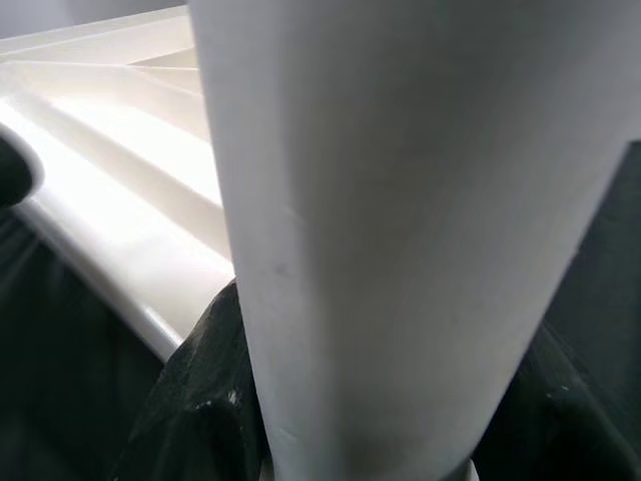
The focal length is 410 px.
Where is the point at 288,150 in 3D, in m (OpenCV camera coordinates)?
(-0.004, -0.011, 0.050)

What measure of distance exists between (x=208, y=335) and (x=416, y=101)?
0.05 m

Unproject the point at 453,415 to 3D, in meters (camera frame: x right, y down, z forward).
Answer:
(0.018, 0.025, 0.055)

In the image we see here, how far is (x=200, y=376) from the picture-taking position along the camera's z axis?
0.193ft

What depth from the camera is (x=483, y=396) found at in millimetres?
56

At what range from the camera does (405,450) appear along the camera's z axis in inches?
2.21

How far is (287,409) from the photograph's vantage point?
5.8 centimetres

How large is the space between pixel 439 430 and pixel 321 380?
0.059 feet

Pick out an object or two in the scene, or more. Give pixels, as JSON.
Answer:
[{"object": "leg", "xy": [401, 229]}]

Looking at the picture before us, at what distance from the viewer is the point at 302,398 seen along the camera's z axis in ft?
0.18

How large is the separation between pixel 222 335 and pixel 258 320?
0.01m

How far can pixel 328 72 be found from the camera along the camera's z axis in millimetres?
45

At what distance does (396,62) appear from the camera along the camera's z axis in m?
0.04

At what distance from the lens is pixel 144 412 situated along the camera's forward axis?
5.7cm
